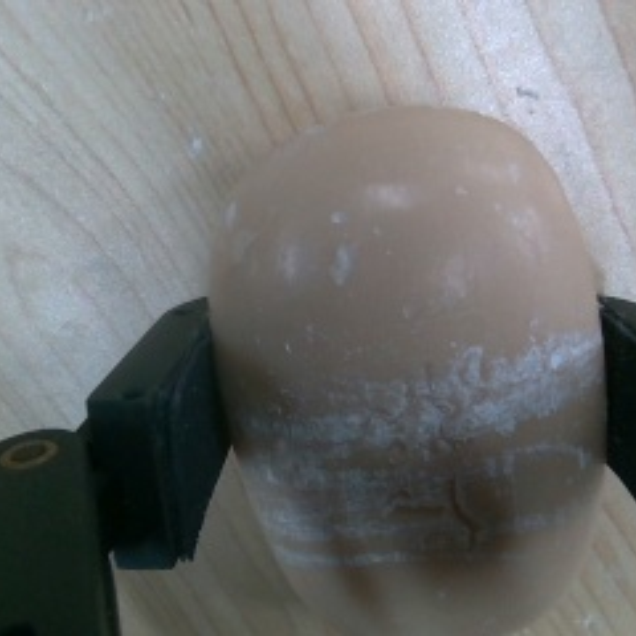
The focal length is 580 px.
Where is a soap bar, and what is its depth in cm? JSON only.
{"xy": [404, 298], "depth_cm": 6.5}
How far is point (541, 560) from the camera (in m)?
0.079
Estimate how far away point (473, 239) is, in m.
0.066
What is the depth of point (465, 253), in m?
0.066
